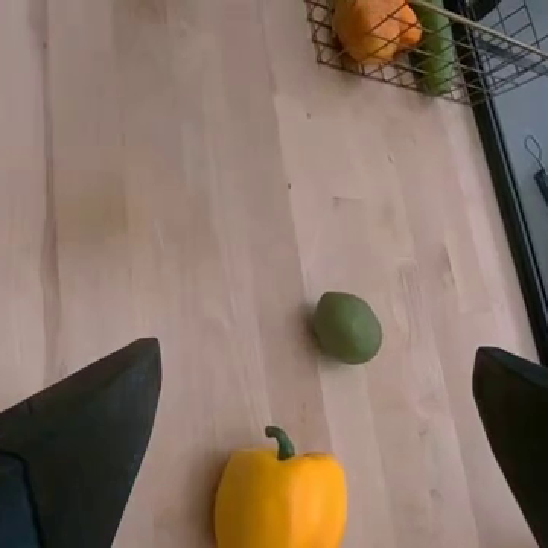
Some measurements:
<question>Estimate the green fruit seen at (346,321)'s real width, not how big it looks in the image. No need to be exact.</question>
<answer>about 0.05 m</answer>
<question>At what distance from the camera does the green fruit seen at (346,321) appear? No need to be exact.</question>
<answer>about 0.37 m</answer>
